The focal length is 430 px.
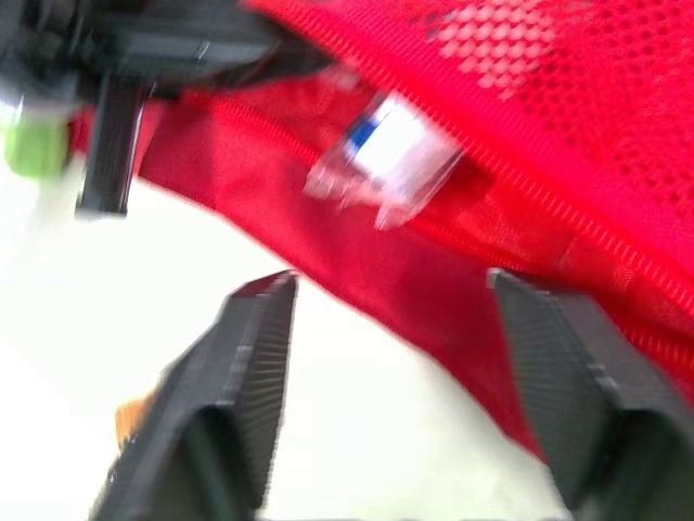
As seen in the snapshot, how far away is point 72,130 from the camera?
23.3cm

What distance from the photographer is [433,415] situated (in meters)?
0.128

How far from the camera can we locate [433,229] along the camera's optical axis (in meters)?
0.135

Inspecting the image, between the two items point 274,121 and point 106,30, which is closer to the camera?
point 106,30

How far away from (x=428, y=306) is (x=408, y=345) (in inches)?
0.56

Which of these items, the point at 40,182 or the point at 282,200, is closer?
the point at 282,200

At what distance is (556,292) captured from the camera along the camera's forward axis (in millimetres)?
76

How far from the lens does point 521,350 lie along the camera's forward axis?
0.086m

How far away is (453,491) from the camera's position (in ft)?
0.398

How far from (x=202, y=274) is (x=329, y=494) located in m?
0.100

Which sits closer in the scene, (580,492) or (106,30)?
(580,492)

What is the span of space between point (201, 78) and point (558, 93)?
0.325ft

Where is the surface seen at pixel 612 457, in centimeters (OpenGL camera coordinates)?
(3.9, -2.9, -6.2)

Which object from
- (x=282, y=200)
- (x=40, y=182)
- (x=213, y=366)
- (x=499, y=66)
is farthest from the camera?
(x=40, y=182)

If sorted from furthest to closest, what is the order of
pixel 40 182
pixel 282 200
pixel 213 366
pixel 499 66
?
pixel 40 182 > pixel 282 200 > pixel 499 66 > pixel 213 366

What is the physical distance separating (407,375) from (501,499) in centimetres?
4.2

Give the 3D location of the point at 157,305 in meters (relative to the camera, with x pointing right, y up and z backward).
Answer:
(-0.087, -0.019, -0.189)

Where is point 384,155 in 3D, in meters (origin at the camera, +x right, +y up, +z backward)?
(0.010, 0.030, -0.121)

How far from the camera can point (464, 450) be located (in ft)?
0.399

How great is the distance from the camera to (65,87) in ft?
0.417

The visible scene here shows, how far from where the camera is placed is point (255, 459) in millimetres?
67

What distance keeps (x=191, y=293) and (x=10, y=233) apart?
6.40 inches

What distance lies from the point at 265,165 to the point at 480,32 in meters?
0.095
